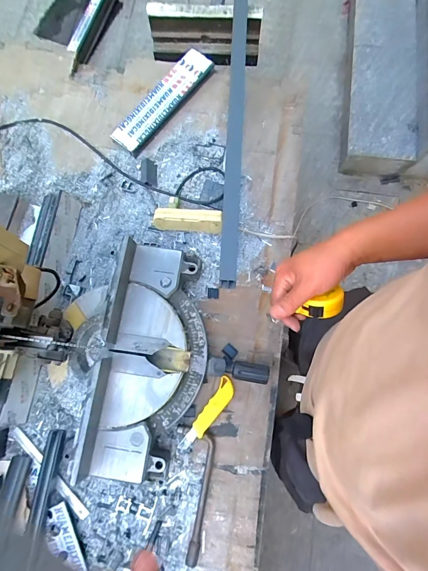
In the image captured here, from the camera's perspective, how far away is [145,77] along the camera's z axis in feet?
3.12

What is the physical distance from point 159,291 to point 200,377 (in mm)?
203

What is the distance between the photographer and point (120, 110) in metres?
0.93

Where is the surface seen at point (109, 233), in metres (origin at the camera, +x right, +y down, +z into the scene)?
(-0.258, -0.129, 0.845)

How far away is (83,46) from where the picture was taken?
1.91 m

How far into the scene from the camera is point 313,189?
5.461 ft

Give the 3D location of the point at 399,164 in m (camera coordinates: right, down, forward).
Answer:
(0.858, -0.560, 1.586)

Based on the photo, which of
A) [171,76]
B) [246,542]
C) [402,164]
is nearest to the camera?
[246,542]

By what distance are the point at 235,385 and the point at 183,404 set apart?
4.93 inches

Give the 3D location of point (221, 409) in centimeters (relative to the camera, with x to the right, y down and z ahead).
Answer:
(1.6, 26.2, 72.4)

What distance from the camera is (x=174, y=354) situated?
72.7 centimetres

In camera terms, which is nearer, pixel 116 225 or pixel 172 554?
pixel 172 554

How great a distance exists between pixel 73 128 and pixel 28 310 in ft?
2.14

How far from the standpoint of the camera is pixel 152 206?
2.852ft

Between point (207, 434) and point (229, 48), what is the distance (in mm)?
1059

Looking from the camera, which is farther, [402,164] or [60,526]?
[402,164]

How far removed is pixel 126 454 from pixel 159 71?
3.147ft

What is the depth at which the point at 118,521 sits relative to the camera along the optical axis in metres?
0.71

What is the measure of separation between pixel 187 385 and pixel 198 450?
0.485 ft

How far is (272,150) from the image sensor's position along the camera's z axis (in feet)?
2.95

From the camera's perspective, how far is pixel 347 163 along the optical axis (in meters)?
1.62

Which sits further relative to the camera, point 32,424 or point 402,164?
point 402,164

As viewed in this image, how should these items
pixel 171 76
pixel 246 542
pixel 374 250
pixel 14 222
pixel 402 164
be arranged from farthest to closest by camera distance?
pixel 402 164
pixel 171 76
pixel 14 222
pixel 246 542
pixel 374 250
